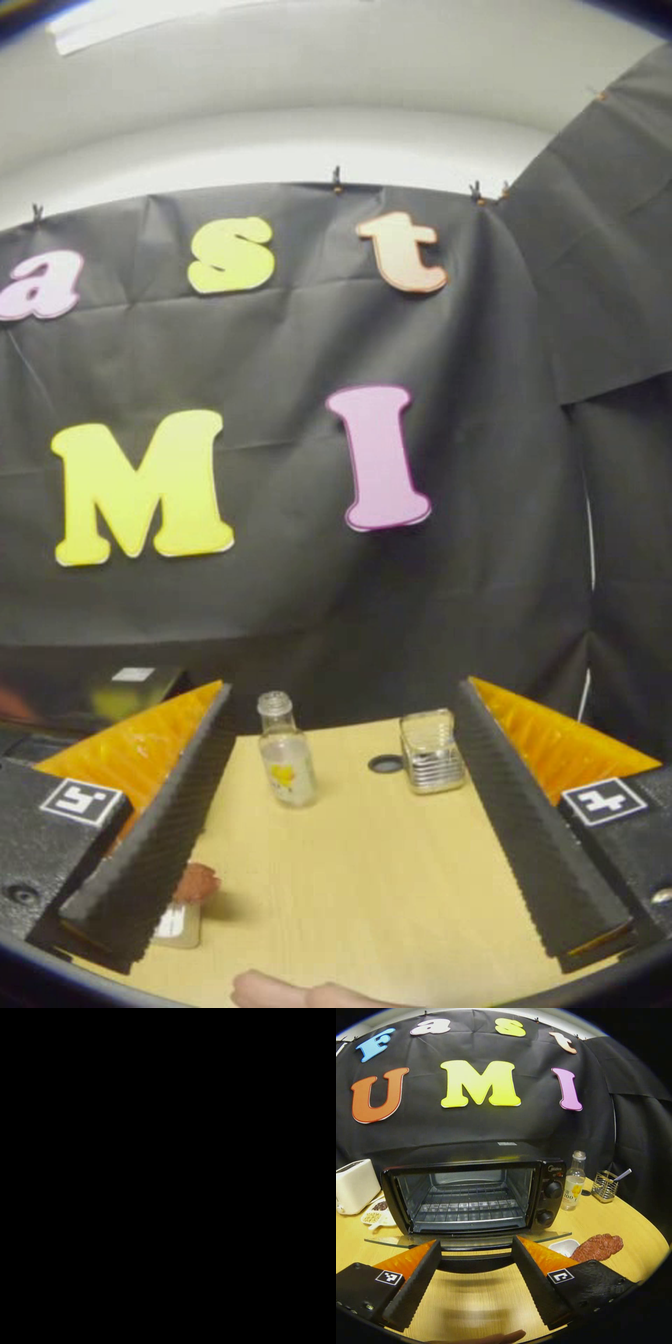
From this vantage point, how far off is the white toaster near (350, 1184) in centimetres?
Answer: 25.8 cm
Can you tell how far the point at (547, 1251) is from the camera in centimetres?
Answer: 11.1 cm
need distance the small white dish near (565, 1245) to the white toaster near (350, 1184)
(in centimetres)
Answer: 57.1 cm
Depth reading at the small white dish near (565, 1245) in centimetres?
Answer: 23.4 cm
